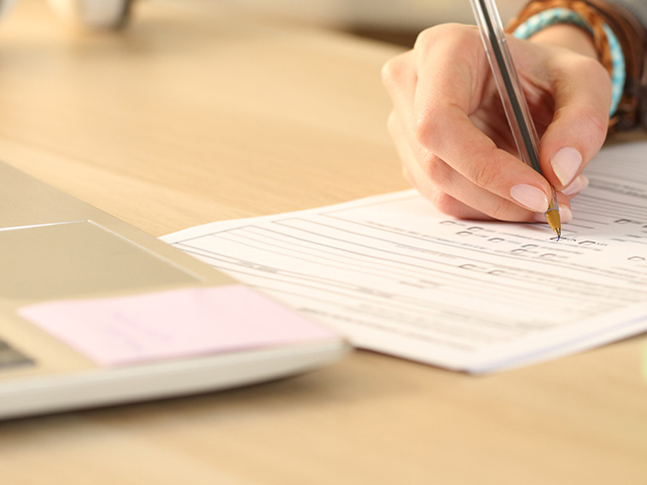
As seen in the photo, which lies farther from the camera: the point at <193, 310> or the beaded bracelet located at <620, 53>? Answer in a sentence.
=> Checking the point at <193, 310> against the beaded bracelet located at <620, 53>, the farther from the camera turns out to be the beaded bracelet located at <620, 53>.
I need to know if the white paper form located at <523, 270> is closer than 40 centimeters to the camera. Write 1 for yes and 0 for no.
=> 0
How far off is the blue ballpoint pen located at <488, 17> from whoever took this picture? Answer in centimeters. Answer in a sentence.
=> The z-distance from the camera to the blue ballpoint pen located at <488, 17> is 62.9 centimeters.
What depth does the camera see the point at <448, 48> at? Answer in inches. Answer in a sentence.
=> The distance from the camera to the point at <448, 48> is 25.6 inches.
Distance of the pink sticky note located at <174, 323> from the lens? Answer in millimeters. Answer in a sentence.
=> Looking through the camera, the pink sticky note located at <174, 323> is about 483 millimeters away.
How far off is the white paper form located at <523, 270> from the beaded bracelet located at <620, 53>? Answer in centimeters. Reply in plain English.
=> Straight-line distance, the beaded bracelet located at <620, 53> to the white paper form located at <523, 270>: 19.4 centimeters.
